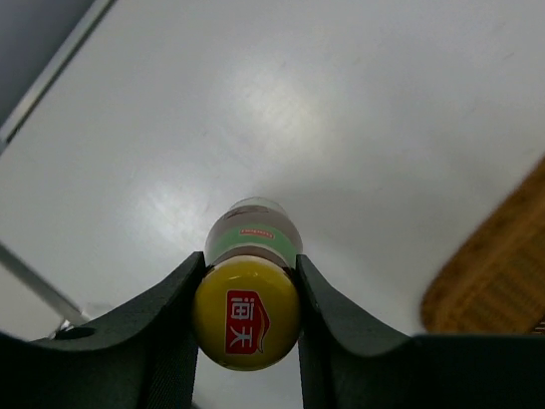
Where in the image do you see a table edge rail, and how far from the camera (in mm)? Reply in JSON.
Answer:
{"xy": [18, 112], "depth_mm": 375}

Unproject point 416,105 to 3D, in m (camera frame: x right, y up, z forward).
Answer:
(0.134, 0.092, 0.364)

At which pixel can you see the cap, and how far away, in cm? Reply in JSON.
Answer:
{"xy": [248, 316], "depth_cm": 10.5}

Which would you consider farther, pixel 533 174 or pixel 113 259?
pixel 113 259

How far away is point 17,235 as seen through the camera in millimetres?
372

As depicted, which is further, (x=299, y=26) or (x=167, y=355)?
(x=299, y=26)

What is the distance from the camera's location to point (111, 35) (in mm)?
363

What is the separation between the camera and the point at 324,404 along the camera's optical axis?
0.066 metres

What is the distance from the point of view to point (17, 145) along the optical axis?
369mm

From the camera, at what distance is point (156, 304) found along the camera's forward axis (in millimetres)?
92

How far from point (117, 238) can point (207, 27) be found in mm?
216

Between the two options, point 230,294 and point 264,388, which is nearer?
point 230,294

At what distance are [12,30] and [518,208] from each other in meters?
0.464

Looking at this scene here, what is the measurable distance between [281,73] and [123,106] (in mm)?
151

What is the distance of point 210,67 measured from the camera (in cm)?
36.3

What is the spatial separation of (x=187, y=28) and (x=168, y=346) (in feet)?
1.119

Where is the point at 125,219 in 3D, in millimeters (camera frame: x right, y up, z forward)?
(-141, -15, 369)

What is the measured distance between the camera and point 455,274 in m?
0.333

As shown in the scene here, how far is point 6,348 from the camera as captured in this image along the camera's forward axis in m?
0.039
